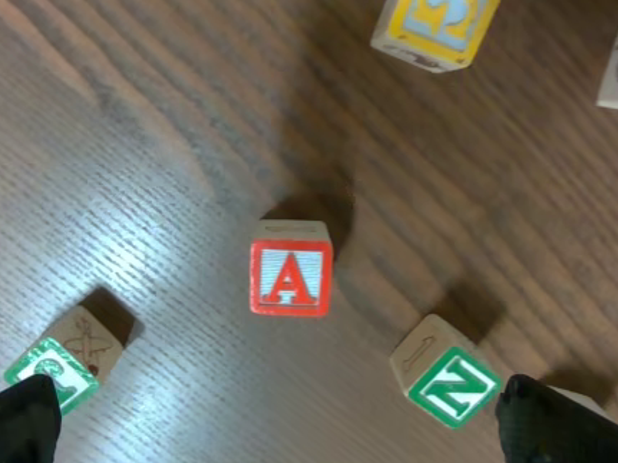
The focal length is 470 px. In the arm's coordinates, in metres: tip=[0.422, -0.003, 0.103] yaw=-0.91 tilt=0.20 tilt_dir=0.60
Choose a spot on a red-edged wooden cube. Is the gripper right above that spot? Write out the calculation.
Red-edged wooden cube: pixel (291, 260)
Spot straight below the gripper: (269, 273)
Error right in the picture ≈ 0.008 m
Error up in the picture ≈ 0.005 m
Picture right, in the arm's axes = (cos(yaw), sin(yaw)) = (cos(-0.91), sin(-0.91)) = (0.614, -0.790)
Picture up, in the arm's axes = (-sin(yaw), cos(yaw)) = (0.790, 0.614)
Move = error right · picture right + error up · picture up = 0.008 · (0.614, -0.790) + 0.005 · (0.790, 0.614) = (0.009, -0.003) m
New position = tip + move = (0.422, -0.003) + (0.009, -0.003) = (0.431, -0.006) m
Distance to move = √(0.009² + (-0.003)²) = 0.009 m
Lined up (within 0.02 m)? 0.009 < 0.02, so yes
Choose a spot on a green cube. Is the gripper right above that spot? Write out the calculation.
Green cube: pixel (49, 360)
Spot straight below the gripper: (269, 273)
Error right in the picture ≈ -0.088 m
Error up in the picture ≈ -0.039 m
Picture right, in the arm's axes = (cos(yaw), sin(yaw)) = (cos(-0.91), sin(-0.91)) = (0.614, -0.790)
Picture up, in the arm's axes = (-sin(yaw), cos(yaw)) = (0.790, 0.614)
Move = error right · picture right + error up · picture up = -0.088 · (0.614, -0.790) + (-0.039) · (0.790, 0.614) = (-0.085, 0.046) m
New position = tip + move = (0.422, -0.003) + (-0.085, 0.046) = (0.337, 0.043) m
Distance to move = √((-0.085)² + 0.046²) = 0.097 m
Lined up (within 0.02 m)? 0.097 ≥ 0.02, so no
